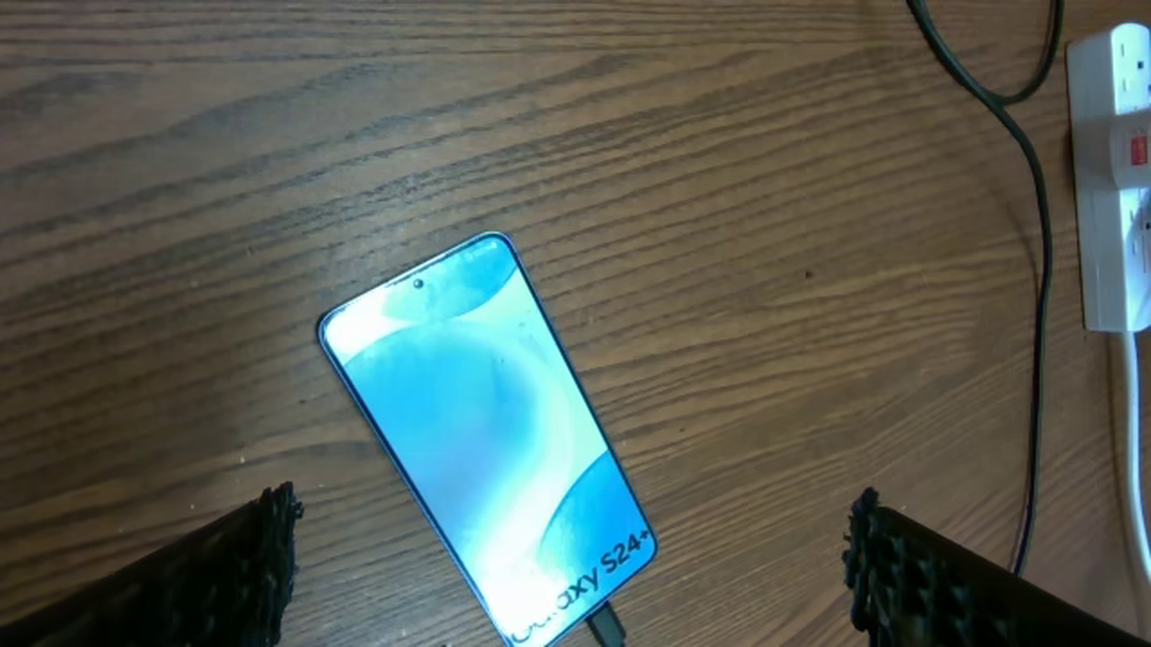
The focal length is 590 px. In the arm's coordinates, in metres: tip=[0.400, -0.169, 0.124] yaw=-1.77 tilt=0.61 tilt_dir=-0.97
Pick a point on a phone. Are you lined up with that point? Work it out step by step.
Phone: at (441, 342)
Where the gripper would land if lowered straight down: (417, 408)
Offset right in the picture ≈ 0.008 m
Offset up in the picture ≈ 0.024 m
Picture right, in the arm's axes = (cos(yaw), sin(yaw)) = (cos(-1.77), sin(-1.77)) = (-0.198, -0.980)
Picture up, in the arm's axes = (-sin(yaw), cos(yaw)) = (0.980, -0.198)
Move = offset right × picture right + offset up × picture up = 0.008 × (-0.198, -0.980) + 0.024 × (0.980, -0.198) = (0.022, -0.013) m
Target = tip + move = (0.400, -0.169) + (0.022, -0.013) = (0.422, -0.182) m
Length of the move = √(0.022² + (-0.013)²) = 0.026 m
Lined up (within 0.02 m)? 0.026 ≥ 0.02, so no
